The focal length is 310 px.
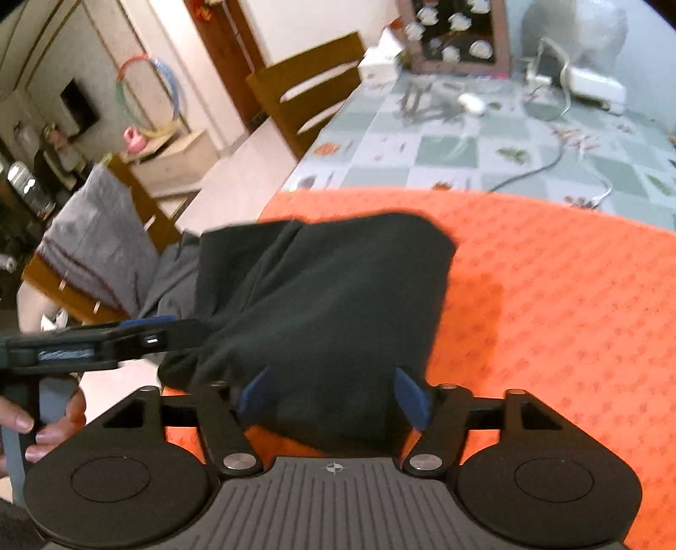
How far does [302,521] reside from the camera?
42 millimetres

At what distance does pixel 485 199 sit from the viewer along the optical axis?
35.2 cm

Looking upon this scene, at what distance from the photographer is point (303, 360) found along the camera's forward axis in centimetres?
18.2

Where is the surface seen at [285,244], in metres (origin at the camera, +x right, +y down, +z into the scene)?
(-0.041, -0.043, 0.262)

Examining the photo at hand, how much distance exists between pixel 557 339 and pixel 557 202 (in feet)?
0.662

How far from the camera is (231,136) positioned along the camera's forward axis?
2472 mm

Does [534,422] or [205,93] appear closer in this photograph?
[534,422]

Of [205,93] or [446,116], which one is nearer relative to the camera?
[446,116]

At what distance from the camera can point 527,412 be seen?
0.073m

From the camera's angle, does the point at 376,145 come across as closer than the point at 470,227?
No

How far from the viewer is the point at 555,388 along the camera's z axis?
0.212m

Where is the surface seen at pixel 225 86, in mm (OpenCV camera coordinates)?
(-982, -1872, 2276)

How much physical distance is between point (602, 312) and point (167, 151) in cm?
298.1

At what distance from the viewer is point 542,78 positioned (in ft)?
1.617

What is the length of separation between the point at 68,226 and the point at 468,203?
2.801ft

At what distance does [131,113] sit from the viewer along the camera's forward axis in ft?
7.434

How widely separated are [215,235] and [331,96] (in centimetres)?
79.7

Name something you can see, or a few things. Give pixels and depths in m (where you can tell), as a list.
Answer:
- white adapter [596,87]
- checked tablecloth [465,144]: 0.436 m
- mat [549,296]: 0.259 m
